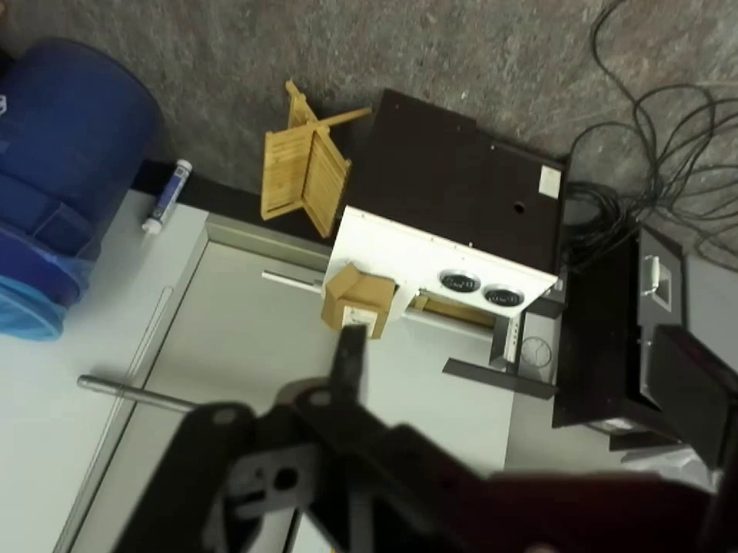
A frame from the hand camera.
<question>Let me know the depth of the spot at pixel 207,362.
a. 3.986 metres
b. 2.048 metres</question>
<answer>b</answer>
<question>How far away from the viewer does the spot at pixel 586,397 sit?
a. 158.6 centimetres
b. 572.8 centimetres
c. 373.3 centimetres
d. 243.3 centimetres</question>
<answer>a</answer>
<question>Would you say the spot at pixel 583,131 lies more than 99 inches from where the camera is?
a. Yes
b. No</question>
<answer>b</answer>
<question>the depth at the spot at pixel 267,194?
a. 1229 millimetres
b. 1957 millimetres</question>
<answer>b</answer>
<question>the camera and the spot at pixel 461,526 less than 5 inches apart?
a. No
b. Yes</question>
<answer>b</answer>
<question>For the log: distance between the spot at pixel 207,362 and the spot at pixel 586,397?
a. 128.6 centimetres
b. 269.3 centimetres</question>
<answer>a</answer>
